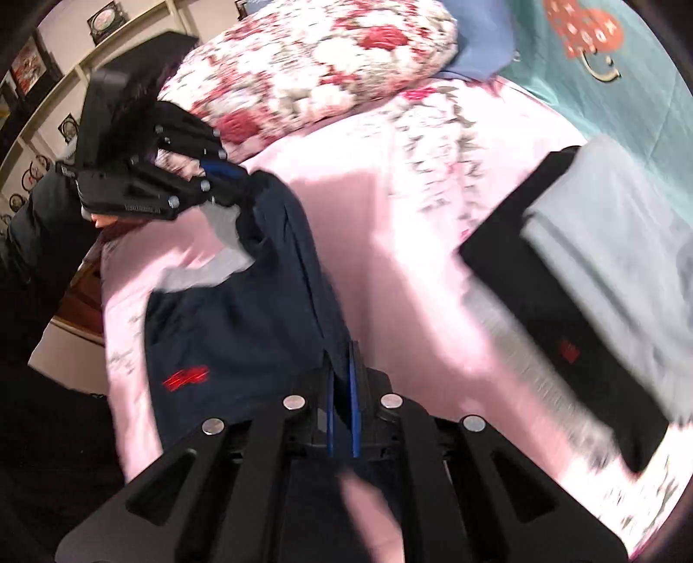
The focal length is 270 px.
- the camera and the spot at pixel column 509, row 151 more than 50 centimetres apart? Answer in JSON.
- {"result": false}
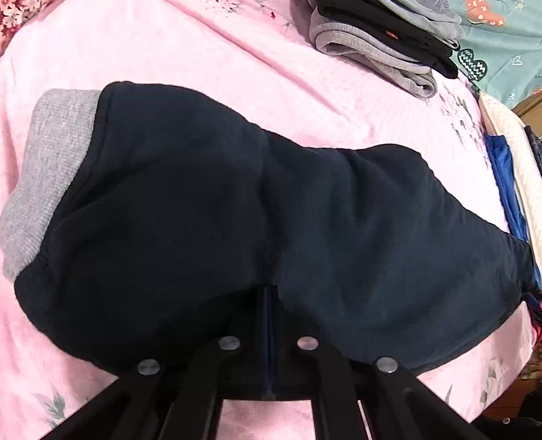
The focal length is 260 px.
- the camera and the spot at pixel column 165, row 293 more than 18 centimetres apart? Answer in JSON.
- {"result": false}
